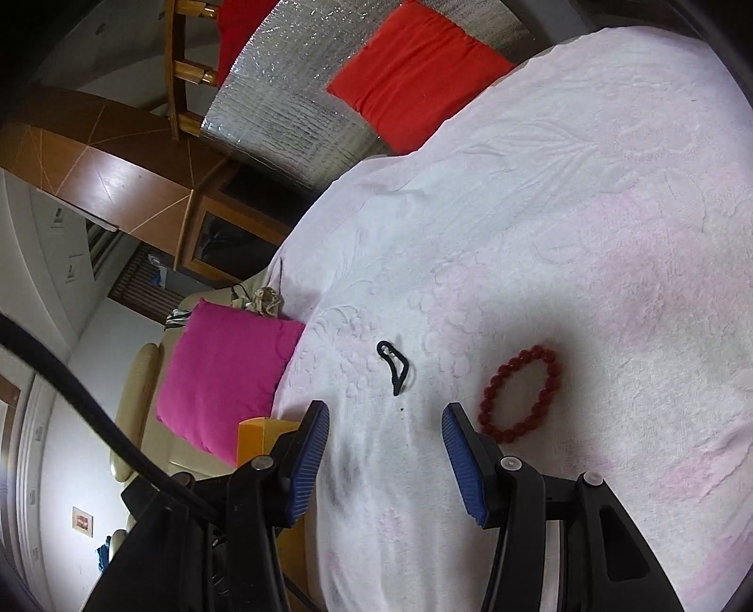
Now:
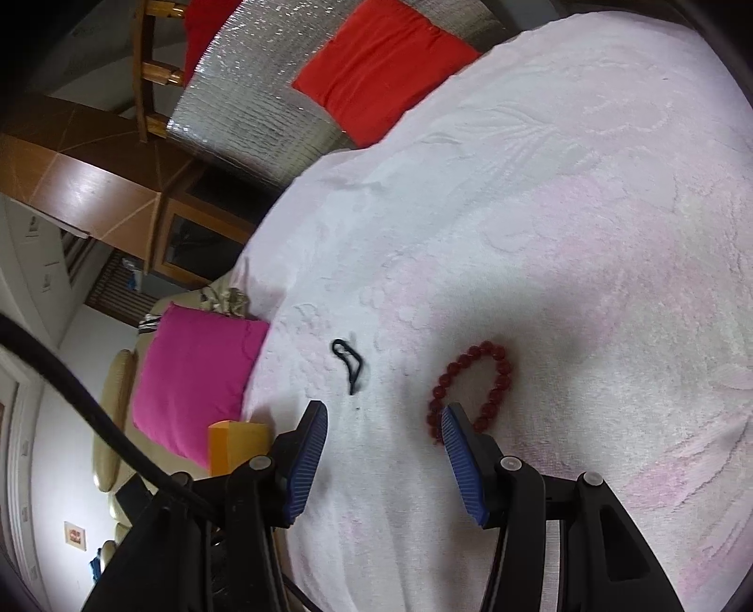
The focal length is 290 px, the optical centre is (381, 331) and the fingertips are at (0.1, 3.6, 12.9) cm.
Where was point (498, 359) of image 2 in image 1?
[548, 363]
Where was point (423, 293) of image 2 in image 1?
[474, 298]
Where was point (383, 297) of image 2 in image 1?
[432, 302]
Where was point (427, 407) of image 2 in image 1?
[478, 408]
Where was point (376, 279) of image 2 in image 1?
[426, 284]
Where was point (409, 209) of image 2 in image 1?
[456, 217]
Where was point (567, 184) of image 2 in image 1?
[610, 202]
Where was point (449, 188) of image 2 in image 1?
[495, 199]
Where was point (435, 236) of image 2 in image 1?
[486, 245]
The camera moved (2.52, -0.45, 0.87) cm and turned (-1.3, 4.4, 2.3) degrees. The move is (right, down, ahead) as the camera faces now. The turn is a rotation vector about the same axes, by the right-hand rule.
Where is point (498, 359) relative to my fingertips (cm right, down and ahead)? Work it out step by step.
In image 1: (548, 363)
Lens distortion: too large to triangulate
Estimated depth ≈ 16.5 cm
Right of the camera ≈ 7.1 cm
Down from the camera ≈ 1.7 cm
Offset = (right, down, depth) − fingertips = (7.1, 1.7, 16.5) − (0.1, 3.6, 12.9) = (7.0, -1.9, 3.6) cm
Between the fingers? no
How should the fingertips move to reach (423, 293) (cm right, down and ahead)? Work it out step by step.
In image 1: (474, 298)
Lens distortion: too large to triangulate
Estimated depth ≈ 23.7 cm
Right of the camera = (x − centre x) × depth / focal length = (423 − 381) × 23.7 / 290 = 3.4 cm
Down from the camera = (y − centre y) × depth / focal length = (293 − 331) × 23.7 / 290 = -3.1 cm
Offset = (right, down, depth) − fingertips = (3.4, -3.1, 23.7) − (0.1, 3.6, 12.9) = (3.3, -6.7, 10.8) cm
Between the fingers? no
